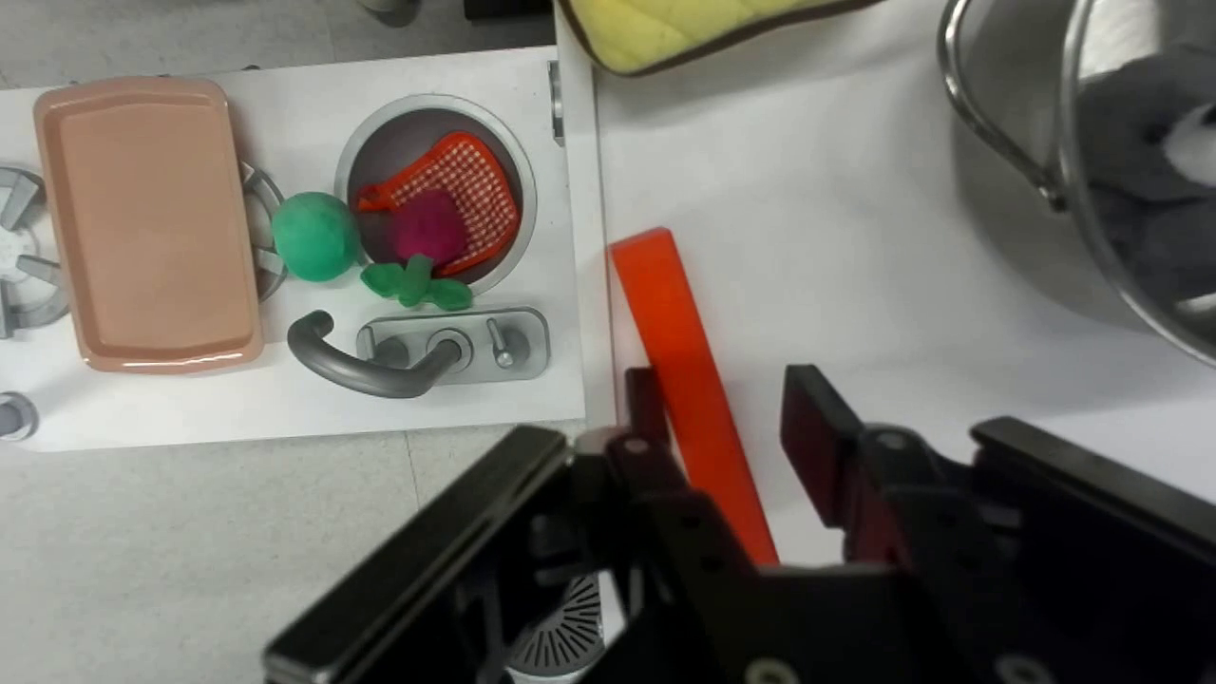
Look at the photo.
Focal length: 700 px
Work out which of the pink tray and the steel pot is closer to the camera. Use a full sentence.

Between the pink tray and the steel pot, the one that comes first in depth is the steel pot.

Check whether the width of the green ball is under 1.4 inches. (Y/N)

N.

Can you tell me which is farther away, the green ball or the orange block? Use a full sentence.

For the green ball versus the orange block, the deeper object is the green ball.

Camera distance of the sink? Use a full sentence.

Relative to the camera, the sink sits at a depth of 22.6 inches.

